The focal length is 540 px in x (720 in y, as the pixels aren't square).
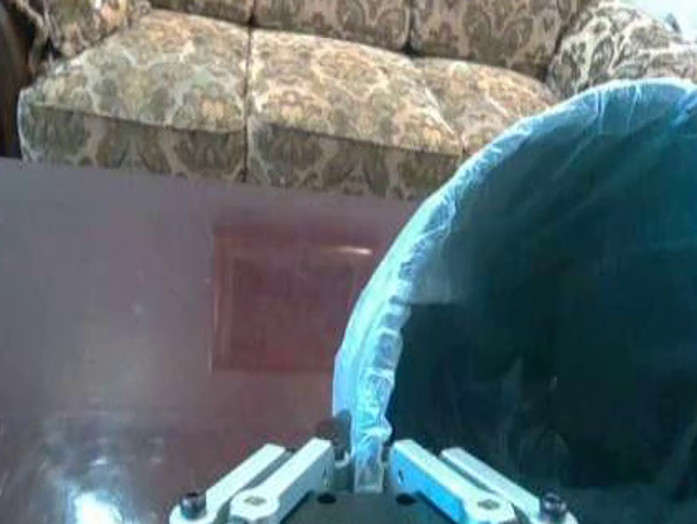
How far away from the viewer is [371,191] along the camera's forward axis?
54.83 inches

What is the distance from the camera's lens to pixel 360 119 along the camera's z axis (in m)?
1.345

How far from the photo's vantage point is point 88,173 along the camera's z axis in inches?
34.09

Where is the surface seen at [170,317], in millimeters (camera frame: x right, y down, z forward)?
(-226, 52, 668)

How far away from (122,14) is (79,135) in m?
0.386

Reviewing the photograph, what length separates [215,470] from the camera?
0.526 meters

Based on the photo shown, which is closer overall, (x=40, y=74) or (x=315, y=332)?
(x=315, y=332)

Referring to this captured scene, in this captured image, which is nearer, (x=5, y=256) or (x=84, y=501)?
(x=84, y=501)

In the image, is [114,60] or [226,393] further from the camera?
[114,60]

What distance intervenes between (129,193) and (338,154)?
591 mm

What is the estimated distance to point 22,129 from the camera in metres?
1.209

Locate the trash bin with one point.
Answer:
(617, 348)

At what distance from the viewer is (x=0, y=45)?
1170 millimetres

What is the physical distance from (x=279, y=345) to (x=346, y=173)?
0.738 metres

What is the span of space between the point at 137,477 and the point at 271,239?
0.385 meters

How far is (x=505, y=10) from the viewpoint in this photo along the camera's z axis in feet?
6.051

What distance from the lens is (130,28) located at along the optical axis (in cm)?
146.5

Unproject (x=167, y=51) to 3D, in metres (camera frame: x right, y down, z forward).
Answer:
(-0.487, -0.424, 1.404)
